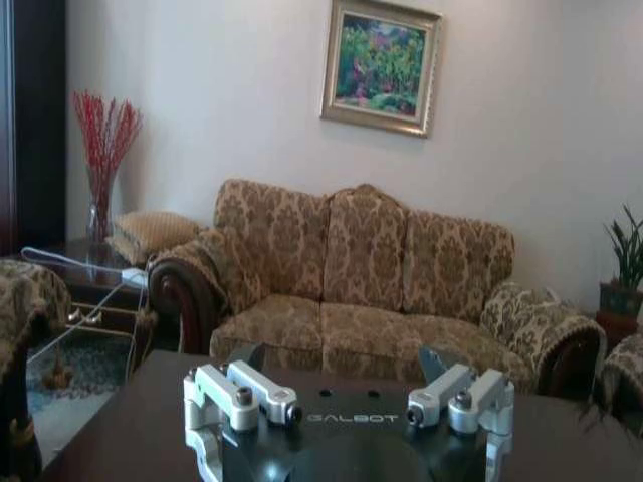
> What's the camera's distance to the spot at <101, 180>?
Approximately 2.17 m.
> Give the depth of the spot at <2, 160> relative to the camera.
Approximately 1.92 m.
> Tell me whether the spot at <7, 272> is closer to the camera than the spot at <566, 40>. (yes/no)
Yes.
> What distance separates the spot at <510, 252> from the camera?
Approximately 2.23 m.
